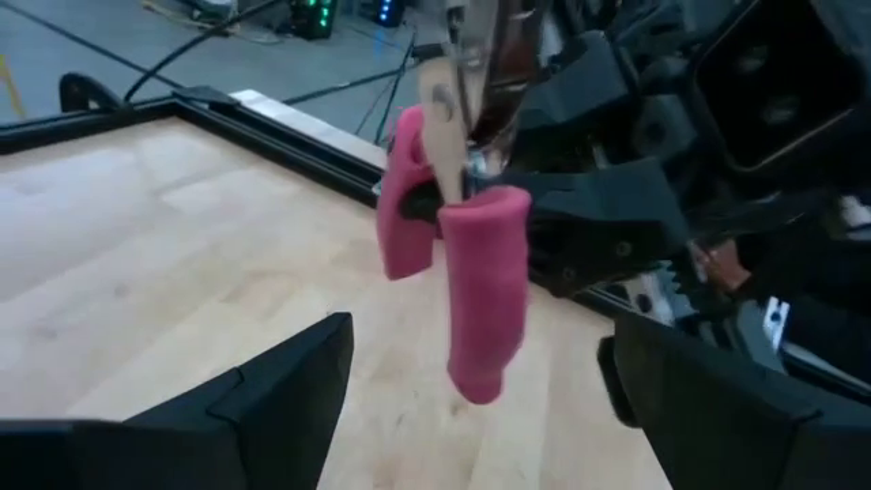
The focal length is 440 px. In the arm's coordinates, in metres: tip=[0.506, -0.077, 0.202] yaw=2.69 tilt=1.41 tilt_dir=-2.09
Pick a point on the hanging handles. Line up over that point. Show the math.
Hanging handles: at (485, 300)
Where the gripper would land: (480, 326)
Offset right in the picture ~ -0.002 m
Offset up in the picture ~ 0.000 m
Picture right, in the arm's axes = (cos(yaw), sin(yaw)) = (cos(2.69), sin(2.69)) = (-0.900, 0.436)
Picture up, in the arm's axes = (-sin(yaw), cos(yaw)) = (-0.436, -0.900)
Move = offset right * picture right + offset up * picture up = -0.002 * (-0.900, 0.436) + 0.000 * (-0.436, -0.900) = (0.002, -0.001) m
New position = tip + move = (0.506, -0.077) + (0.002, -0.001) = (0.508, -0.078) m
Distance to move = sqrt(0.002**2 + (-0.001)**2) = 0.002 m
Lined up before the move (within 0.02 m)? 0.002 < 0.02, so yes
